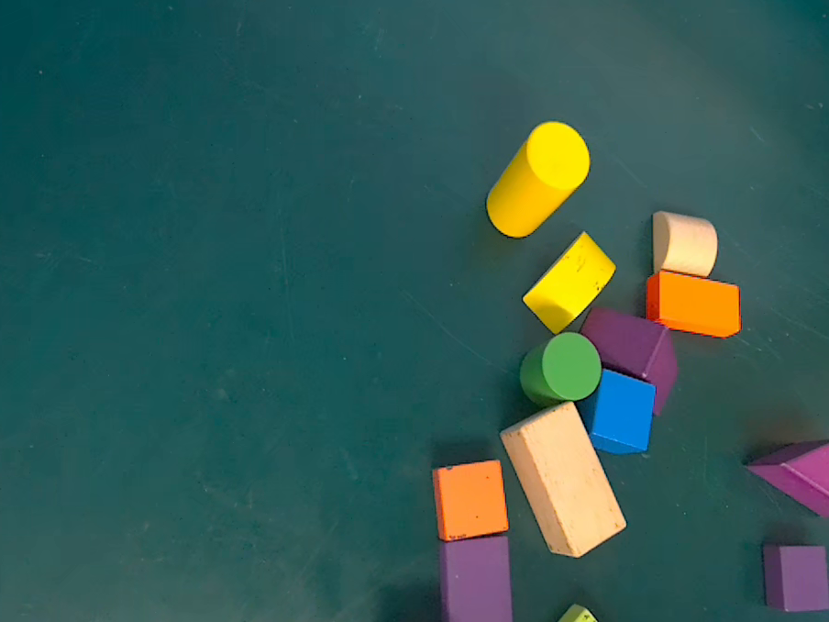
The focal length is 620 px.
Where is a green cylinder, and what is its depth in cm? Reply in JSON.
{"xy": [558, 375], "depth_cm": 28.0}
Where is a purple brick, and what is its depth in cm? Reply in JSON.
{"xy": [473, 562], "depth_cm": 26.9}
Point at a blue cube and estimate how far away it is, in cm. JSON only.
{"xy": [620, 410], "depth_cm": 28.6}
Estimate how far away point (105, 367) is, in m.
0.254
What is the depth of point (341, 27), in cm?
31.0
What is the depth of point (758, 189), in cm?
37.3
